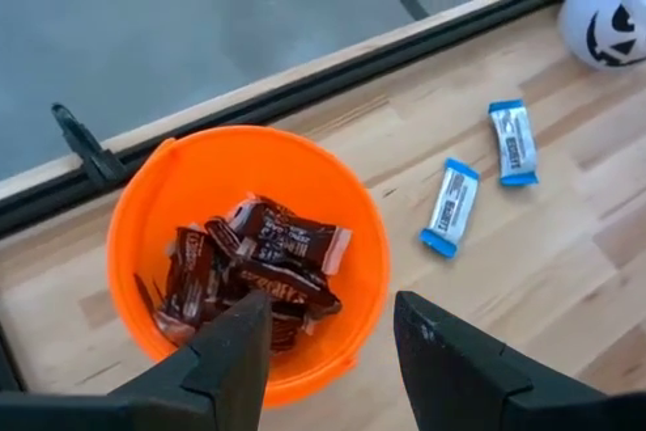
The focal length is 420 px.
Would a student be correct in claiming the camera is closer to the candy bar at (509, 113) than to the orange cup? No.
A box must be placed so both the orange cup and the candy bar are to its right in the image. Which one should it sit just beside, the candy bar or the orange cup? The orange cup.
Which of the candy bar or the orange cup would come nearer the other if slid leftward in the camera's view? The candy bar.
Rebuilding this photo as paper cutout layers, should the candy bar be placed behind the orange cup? Yes.
